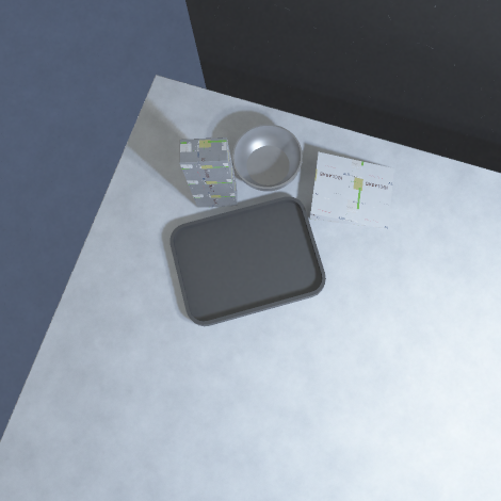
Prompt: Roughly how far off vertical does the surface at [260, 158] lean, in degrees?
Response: 90

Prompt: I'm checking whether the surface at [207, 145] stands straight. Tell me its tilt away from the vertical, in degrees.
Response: 90

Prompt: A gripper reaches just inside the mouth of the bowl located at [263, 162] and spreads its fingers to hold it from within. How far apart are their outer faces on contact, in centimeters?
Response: 12

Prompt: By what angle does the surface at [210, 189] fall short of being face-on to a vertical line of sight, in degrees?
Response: 90

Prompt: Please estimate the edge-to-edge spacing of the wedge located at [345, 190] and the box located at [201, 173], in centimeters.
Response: 14

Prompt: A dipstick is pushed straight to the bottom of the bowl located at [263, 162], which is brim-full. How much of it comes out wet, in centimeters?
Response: 4

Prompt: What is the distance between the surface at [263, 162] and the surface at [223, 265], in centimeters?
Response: 22

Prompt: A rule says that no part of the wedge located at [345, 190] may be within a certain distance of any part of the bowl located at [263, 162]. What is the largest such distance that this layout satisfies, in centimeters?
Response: 3

